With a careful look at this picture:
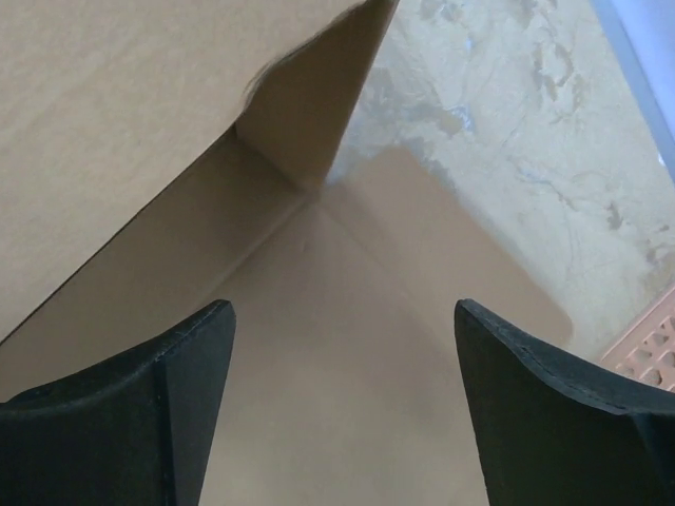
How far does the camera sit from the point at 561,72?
328mm

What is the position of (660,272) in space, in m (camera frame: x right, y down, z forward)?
(0.279, 0.017, 0.384)

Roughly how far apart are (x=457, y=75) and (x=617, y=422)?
0.28m

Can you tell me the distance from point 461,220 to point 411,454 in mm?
168

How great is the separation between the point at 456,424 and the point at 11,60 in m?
0.34

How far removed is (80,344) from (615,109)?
40.1 centimetres

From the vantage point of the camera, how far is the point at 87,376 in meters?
0.09

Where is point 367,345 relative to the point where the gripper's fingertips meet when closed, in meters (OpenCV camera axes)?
(0.018, 0.043, 0.150)

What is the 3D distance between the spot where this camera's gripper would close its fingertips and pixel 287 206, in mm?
135

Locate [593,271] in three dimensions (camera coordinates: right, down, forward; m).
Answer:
(0.204, 0.015, 0.358)

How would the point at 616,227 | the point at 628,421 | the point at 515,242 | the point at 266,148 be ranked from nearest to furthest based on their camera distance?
1. the point at 628,421
2. the point at 266,148
3. the point at 515,242
4. the point at 616,227

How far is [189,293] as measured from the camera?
0.26 m

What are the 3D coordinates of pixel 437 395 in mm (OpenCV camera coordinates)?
(71, 101, 322)

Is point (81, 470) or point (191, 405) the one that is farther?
point (191, 405)

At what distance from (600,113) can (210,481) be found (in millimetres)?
377

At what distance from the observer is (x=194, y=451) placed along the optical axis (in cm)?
11.0

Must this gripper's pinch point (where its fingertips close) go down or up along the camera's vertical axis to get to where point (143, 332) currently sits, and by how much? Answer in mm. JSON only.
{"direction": "down", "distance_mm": 26}

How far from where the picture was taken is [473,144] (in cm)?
31.0

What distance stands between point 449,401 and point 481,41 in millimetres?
249

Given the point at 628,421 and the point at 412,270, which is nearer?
the point at 628,421

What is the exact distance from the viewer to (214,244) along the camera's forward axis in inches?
10.27

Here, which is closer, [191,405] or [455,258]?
[191,405]

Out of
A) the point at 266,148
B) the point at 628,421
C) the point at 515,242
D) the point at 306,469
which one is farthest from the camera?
the point at 515,242

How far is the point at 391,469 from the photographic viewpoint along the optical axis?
0.32m

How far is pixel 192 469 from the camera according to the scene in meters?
0.11

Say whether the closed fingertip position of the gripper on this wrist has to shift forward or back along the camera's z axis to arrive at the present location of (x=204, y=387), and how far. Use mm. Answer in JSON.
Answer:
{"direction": "back", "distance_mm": 32}

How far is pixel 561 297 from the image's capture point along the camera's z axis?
35.1 cm
